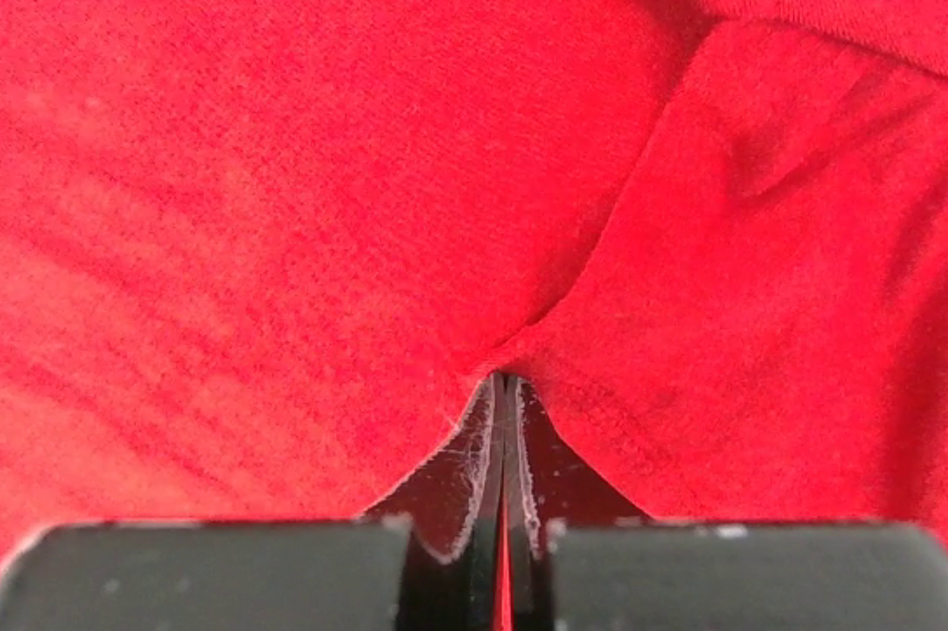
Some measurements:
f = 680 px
Is the robot's tool lined up with the cloth at (x=309, y=196), allowing 4.1 cm of error? Answer yes or no.
No.
Give the along-axis distance from the fingertip plane to the cloth at (x=309, y=196).
2.6 cm.
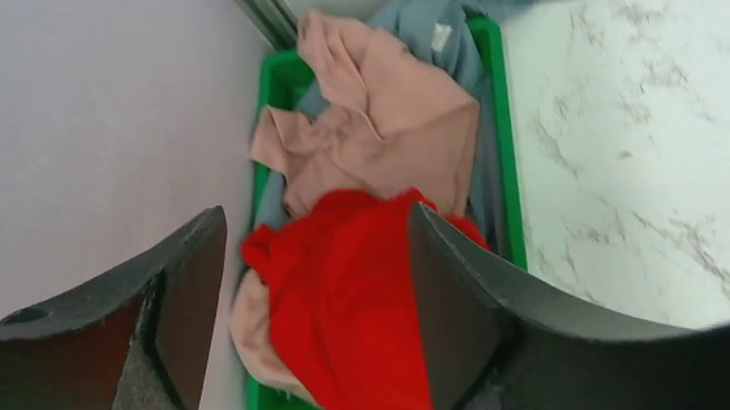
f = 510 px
Give the along-axis distance from the fingertip plane to the green crate at (x=499, y=138).
21.6 cm.
